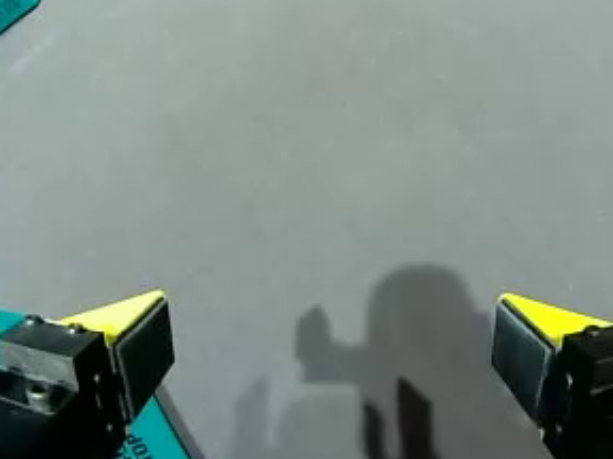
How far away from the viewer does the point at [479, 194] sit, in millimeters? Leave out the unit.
306
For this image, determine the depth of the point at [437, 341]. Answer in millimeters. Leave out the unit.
290
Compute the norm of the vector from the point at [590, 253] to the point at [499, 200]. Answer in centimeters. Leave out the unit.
8.2
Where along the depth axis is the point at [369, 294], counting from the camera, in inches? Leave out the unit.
12.0
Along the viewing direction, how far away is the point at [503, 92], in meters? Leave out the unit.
0.320
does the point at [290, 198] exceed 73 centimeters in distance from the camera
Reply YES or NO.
NO.
